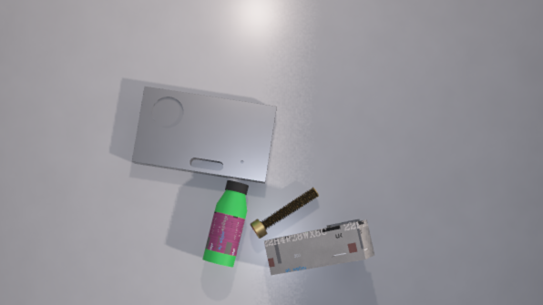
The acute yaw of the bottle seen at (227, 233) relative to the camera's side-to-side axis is 76 degrees.
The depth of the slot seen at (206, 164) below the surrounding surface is 2 cm.
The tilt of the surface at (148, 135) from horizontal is 0 degrees.
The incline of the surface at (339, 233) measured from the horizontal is 28 degrees.
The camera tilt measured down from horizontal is 81 degrees.
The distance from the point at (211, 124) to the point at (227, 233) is 15 cm.
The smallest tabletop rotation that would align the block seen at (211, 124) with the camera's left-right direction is 9 degrees.
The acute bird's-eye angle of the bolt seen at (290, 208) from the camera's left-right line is 33 degrees.
